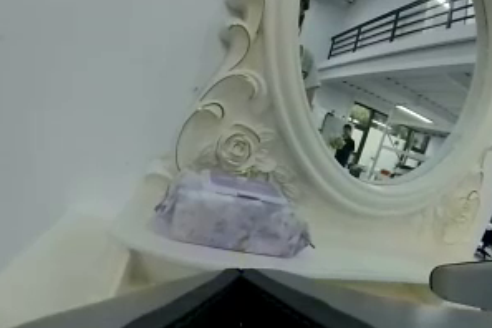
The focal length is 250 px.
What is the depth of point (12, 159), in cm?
34.6
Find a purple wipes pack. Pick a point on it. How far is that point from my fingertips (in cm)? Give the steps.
Where the fingertips would meet: at (254, 264), depth ≈ 11.0 cm
Purple wipes pack: at (234, 216), depth ≈ 25.3 cm
Ahead = object depth − fingertip depth = 25.3 − 11.0 = 14.3 cm
Right of the fingertips ≈ -1.1 cm
Down from the fingertips ≈ 1.6 cm
Straight-line distance = √(ahead² + right² + down²) = √(14.3² + (-1.1)² + 1.6²) = 14.4 cm
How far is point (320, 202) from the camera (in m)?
0.386
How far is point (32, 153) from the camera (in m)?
0.349
